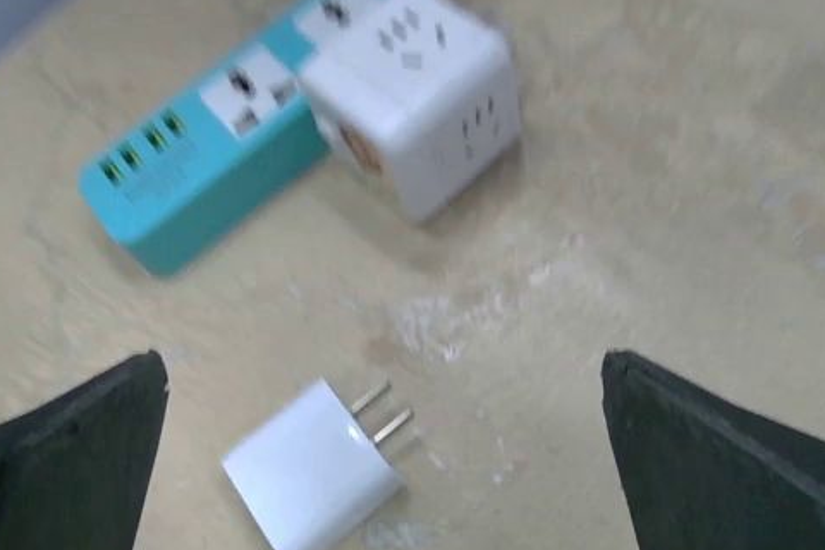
> To reach the teal power strip from the image centre, should the gripper move towards or away from the image's right edge?
away from
> Imagine arms parked at each side of the frame. Which arm, left or right, would need to stretch less to reach the teal power strip?
left
